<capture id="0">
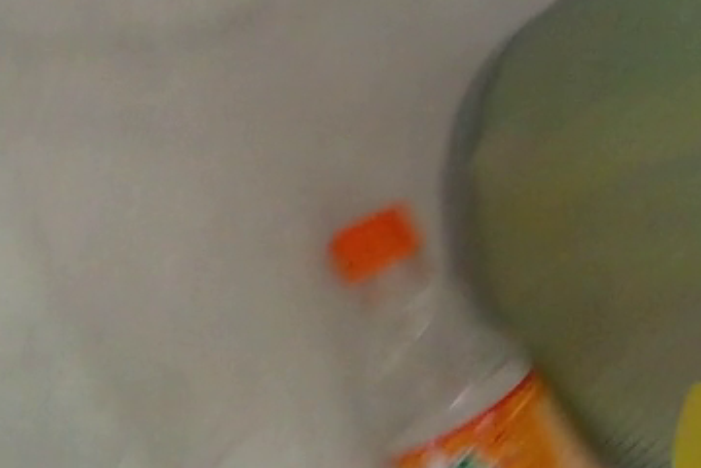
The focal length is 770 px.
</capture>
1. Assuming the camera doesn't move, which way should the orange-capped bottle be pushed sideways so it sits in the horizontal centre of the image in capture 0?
Left
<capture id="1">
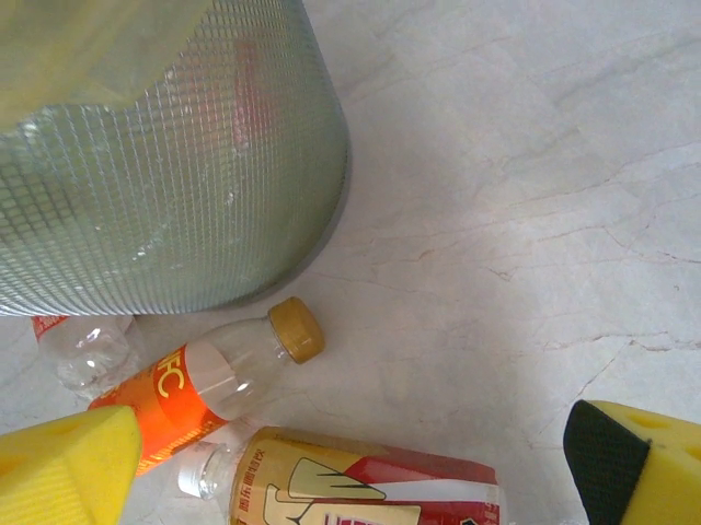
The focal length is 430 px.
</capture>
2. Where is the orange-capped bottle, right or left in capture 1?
Left
